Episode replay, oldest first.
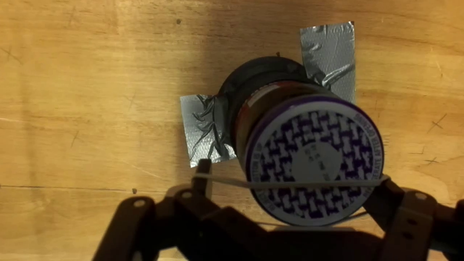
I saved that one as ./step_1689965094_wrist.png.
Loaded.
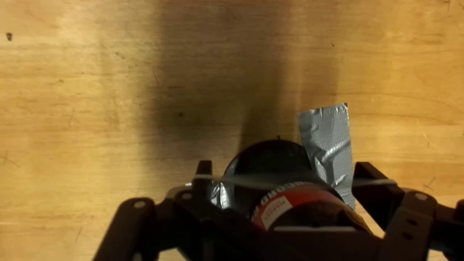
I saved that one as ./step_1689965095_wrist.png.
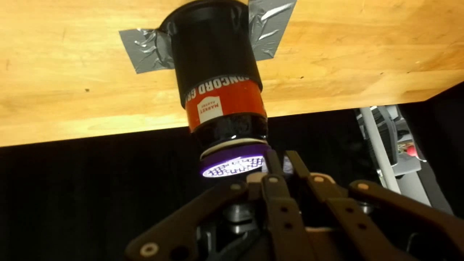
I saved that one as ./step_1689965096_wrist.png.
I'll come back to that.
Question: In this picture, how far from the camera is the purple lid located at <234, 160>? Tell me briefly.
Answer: Somewhere near 209mm.

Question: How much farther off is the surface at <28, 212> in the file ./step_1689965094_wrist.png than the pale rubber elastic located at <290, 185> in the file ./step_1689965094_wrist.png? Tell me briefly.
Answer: About 144mm.

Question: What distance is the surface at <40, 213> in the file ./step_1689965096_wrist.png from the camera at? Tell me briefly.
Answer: Close to 593mm.

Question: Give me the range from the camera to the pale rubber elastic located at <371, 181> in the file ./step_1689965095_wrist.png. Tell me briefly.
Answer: Close to 140mm.

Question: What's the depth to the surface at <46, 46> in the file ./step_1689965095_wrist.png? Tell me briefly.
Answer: 211mm or so.

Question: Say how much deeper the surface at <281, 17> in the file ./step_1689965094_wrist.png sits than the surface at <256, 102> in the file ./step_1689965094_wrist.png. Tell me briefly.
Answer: Approximately 71mm.

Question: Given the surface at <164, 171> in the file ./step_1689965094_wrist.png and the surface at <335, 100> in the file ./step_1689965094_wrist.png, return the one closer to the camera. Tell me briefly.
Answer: Looks like the surface at <335, 100> in the file ./step_1689965094_wrist.png.

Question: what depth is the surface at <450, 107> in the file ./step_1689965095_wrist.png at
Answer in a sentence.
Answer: I'd say 261mm.

